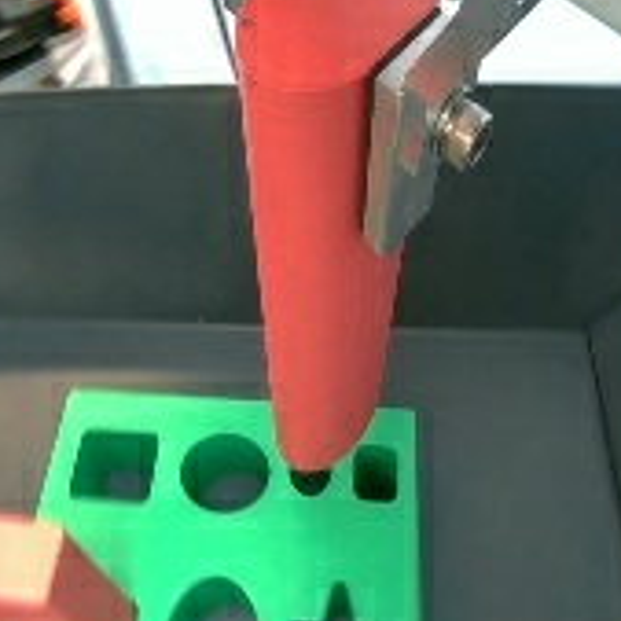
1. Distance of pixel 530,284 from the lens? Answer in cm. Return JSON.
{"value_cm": 41.5}
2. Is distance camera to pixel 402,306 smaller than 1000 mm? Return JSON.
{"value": true}
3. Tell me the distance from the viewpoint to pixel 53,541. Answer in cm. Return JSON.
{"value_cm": 23.9}
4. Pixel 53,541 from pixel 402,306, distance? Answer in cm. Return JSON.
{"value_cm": 27.4}
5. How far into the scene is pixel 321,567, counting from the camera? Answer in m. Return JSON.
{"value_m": 0.329}
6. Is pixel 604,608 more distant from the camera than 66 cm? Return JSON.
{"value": false}
